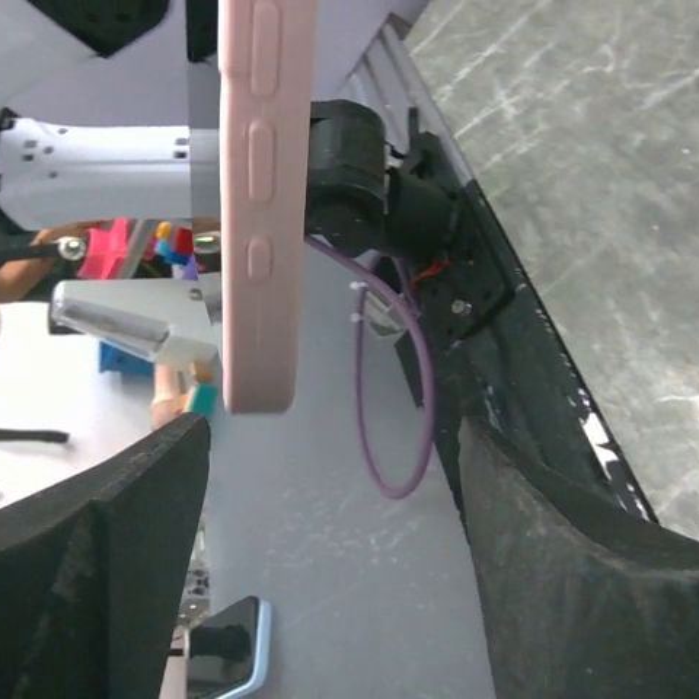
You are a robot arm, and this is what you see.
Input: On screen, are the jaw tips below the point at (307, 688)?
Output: no
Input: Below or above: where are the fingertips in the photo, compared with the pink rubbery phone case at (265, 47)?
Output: below
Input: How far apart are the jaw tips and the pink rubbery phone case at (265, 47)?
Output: roughly 8.9 cm
